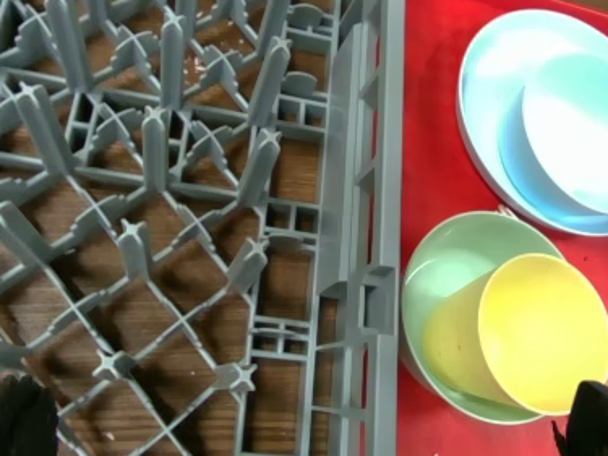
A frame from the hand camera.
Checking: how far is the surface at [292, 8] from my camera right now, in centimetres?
Maybe 34.8 cm.
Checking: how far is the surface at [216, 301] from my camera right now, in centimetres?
Maybe 29.4 cm.
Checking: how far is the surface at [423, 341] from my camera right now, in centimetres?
Maybe 31.9 cm.
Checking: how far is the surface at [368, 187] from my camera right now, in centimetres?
Maybe 27.0 cm.
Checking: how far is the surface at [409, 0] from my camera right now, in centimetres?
Maybe 40.6 cm.
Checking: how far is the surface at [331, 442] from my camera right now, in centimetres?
Maybe 27.2 cm.
